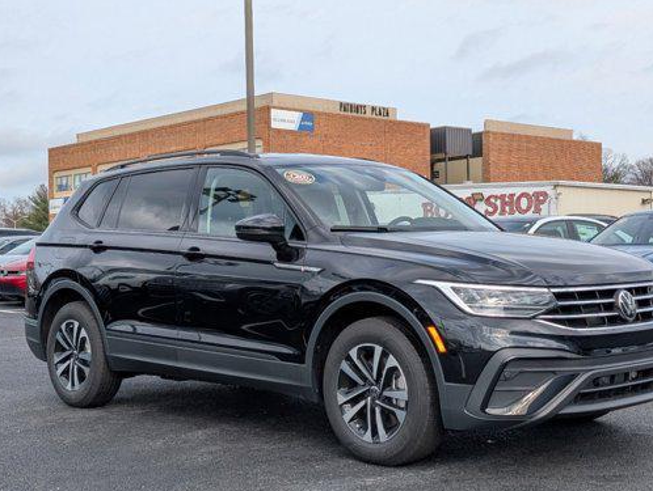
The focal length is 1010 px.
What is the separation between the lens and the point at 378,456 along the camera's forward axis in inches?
209

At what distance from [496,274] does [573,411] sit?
2.54ft

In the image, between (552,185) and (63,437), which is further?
(552,185)

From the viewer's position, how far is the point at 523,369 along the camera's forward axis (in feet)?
16.1

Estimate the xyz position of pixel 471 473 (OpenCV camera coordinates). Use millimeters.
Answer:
(747, 1177, 5199)

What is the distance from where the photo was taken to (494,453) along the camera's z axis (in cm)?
565

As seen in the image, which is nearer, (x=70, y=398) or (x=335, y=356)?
(x=335, y=356)

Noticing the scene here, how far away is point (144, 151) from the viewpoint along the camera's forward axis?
5775 centimetres

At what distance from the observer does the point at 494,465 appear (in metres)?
5.38

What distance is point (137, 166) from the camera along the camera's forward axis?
7.47 m

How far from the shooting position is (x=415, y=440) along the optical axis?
5156 mm

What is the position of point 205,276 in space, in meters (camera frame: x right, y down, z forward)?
(-0.76, 0.20, 6.33)

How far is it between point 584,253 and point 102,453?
9.76ft

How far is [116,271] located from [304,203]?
1695 mm

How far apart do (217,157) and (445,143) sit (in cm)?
5417

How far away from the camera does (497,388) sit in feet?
16.1

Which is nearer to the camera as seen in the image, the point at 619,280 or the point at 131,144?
the point at 619,280

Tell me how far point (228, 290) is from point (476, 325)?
180 centimetres

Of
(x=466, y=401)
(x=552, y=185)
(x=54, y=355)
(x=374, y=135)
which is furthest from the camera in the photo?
(x=374, y=135)

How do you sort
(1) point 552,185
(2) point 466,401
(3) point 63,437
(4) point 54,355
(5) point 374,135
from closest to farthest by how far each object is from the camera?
1. (2) point 466,401
2. (3) point 63,437
3. (4) point 54,355
4. (1) point 552,185
5. (5) point 374,135

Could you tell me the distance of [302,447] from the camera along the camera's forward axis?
594cm

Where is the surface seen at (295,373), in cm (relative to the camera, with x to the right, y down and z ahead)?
(-18, 73, 577)

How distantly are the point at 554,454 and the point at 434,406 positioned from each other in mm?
920
